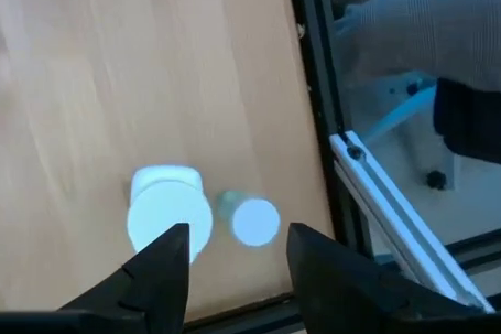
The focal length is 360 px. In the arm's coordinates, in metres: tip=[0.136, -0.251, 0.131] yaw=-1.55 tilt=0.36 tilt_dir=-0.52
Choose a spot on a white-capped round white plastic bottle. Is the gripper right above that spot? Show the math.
White-capped round white plastic bottle: at (169, 198)
Spot straight below the gripper: (203, 217)
Gap right in the picture ≈ -0.017 m
Gap up in the picture ≈ 0.008 m
Picture right, in the arm's axes = (cos(yaw), sin(yaw)) = (cos(-1.55), sin(-1.55)) = (0.021, -1.000)
Picture up, in the arm's axes = (-sin(yaw), cos(yaw)) = (1.000, 0.021)
Move = gap right · picture right + gap up · picture up = -0.017 · (0.021, -1.000) + 0.008 · (1.000, 0.021) = (0.008, 0.017) m
Target = tip + move = (0.136, -0.251) + (0.008, 0.017) = (0.144, -0.234) m
Distance to move = √(0.008² + 0.017²) = 0.019 m
Lined up (within 0.02 m)? 0.019 < 0.02, so yes
